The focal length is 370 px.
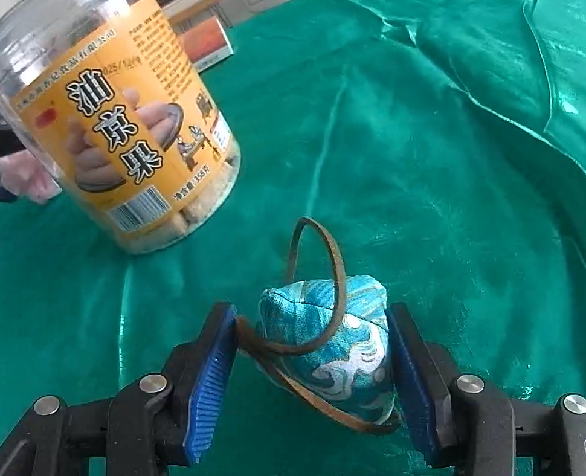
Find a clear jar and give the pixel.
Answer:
(101, 100)

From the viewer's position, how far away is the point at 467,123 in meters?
0.174

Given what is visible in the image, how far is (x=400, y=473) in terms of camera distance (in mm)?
96

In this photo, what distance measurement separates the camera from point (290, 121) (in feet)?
0.788

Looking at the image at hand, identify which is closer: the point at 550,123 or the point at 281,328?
the point at 281,328

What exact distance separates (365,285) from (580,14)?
0.293 meters

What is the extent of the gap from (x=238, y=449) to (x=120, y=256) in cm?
15.8

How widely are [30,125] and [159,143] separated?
68 millimetres

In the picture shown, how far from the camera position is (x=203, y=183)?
0.654ft

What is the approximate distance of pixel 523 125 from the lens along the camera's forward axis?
0.155 metres

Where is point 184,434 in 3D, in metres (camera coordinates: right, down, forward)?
(-0.022, 0.041, 0.067)

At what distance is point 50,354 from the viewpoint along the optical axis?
0.662 ft

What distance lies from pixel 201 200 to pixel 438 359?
15.6cm

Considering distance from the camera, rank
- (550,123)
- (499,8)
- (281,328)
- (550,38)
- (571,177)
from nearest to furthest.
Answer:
1. (281,328)
2. (571,177)
3. (550,123)
4. (550,38)
5. (499,8)

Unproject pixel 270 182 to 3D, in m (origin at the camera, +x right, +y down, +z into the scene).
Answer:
(-0.013, -0.031, 0.209)

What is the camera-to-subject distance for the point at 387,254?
149 millimetres

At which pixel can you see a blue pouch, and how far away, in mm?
(336,346), 95 mm

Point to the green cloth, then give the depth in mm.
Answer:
[524,179], 139 mm

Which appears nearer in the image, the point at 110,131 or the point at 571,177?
the point at 571,177

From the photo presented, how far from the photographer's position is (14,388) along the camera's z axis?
0.197 m
